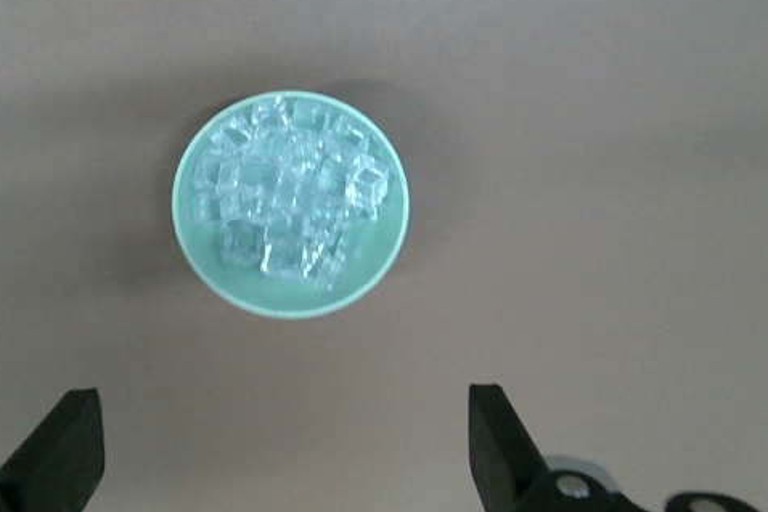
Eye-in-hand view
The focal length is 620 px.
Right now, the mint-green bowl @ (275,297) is 213mm from the gripper tips.
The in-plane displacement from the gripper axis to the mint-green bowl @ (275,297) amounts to 18mm to the left and 41mm down.
